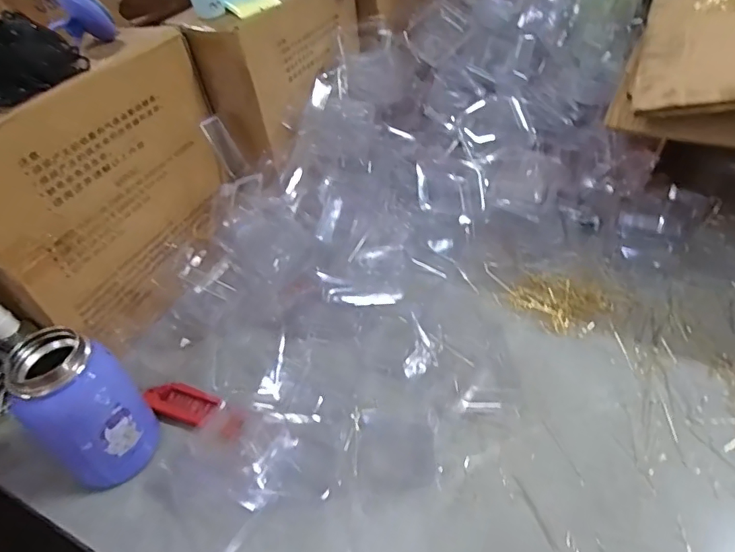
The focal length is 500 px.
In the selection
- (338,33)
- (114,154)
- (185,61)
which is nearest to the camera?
(114,154)

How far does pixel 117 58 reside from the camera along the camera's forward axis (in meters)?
0.486

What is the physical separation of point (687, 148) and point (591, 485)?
47.3cm

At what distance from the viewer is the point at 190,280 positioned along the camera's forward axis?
615 millimetres

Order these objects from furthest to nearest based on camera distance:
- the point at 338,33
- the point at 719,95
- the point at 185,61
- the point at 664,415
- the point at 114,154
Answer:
the point at 338,33 > the point at 185,61 > the point at 114,154 > the point at 664,415 > the point at 719,95

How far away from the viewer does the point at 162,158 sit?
560 millimetres

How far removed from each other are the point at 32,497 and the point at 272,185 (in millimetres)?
385

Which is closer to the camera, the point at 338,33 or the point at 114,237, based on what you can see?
the point at 114,237

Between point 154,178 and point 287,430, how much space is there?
1.020 feet

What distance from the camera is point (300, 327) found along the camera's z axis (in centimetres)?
55.8

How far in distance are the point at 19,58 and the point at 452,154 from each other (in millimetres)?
484

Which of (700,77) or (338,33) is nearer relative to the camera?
(700,77)

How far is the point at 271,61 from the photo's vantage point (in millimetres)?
589

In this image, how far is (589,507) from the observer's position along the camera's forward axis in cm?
40.2

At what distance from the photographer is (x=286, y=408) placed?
1.579 feet

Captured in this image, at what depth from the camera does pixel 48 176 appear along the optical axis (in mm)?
449

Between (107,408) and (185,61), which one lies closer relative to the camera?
(107,408)

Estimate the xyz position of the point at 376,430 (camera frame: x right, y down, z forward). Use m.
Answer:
(0.009, 0.138, 0.469)

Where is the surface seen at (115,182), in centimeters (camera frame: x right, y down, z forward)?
(-25.7, -9.7, 51.4)

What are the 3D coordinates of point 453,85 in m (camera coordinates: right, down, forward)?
(0.123, -0.274, 0.690)

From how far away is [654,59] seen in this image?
0.482 metres

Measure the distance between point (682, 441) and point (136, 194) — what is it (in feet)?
1.883

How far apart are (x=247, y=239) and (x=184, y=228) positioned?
0.266 ft
